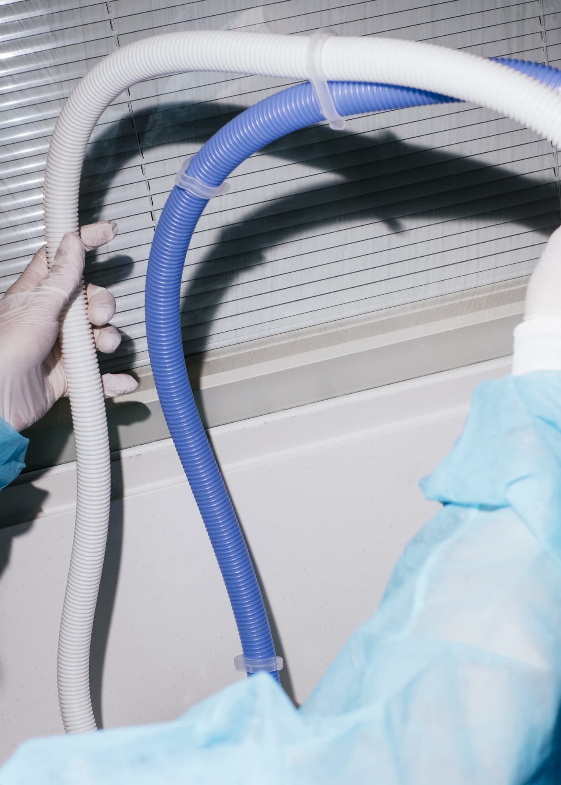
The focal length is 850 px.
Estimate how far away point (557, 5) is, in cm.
81.3
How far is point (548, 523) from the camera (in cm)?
47.3
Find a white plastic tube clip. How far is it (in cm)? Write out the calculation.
Pixel: (321, 79)
Edge pixels: (313, 32), (332, 129)
Apparent size = sqrt((332 - 313)^2 + (129 - 32)^2) = 99 px
Actual size: about 6.5 cm
Depth = focal length * actual size / apparent size = 850 * 6.5 / 99 = 55.8 cm
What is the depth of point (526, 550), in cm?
47.8
